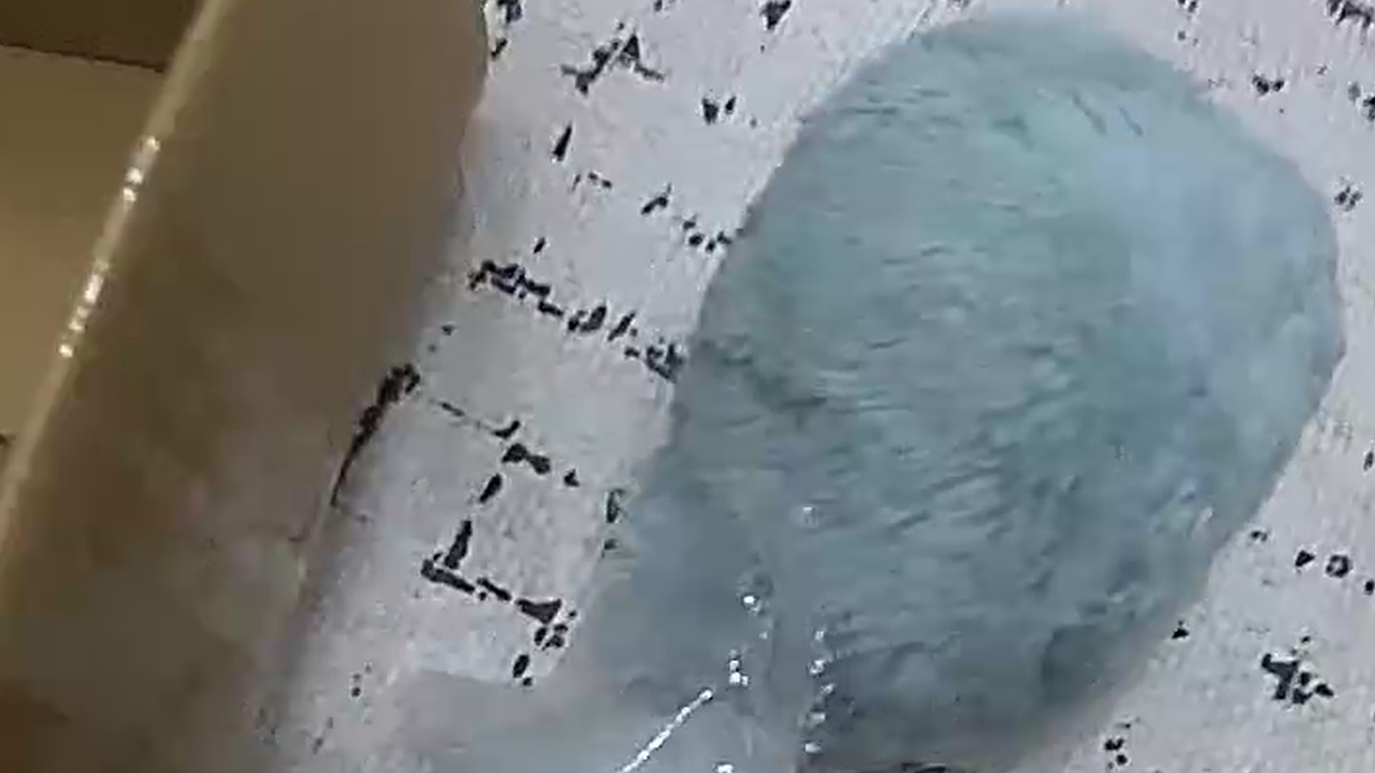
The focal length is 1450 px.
At a 90 mm opening, is the fluffy blue plush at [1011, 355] narrow enough for the gripper fingers?
=> yes
camera fixed. does the fluffy blue plush move left or right to get centred horizontally?
=> left
